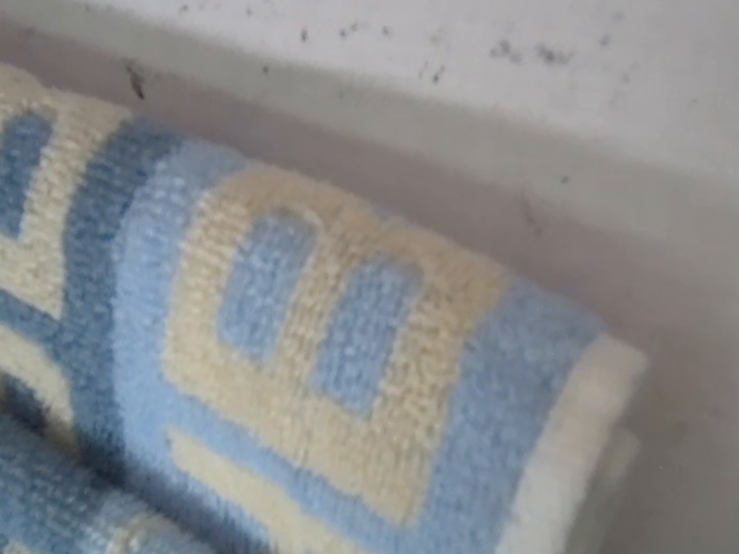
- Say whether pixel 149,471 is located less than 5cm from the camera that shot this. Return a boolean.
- false
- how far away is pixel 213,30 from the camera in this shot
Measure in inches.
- Estimated at 4.6in.
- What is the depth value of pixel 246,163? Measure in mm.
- The camera is 101mm from pixel 246,163.
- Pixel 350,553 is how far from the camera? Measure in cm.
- Approximately 8.9cm.
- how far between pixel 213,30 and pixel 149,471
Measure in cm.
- Looks like 6.3cm.
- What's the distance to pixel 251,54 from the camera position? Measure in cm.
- The depth is 11.3cm.
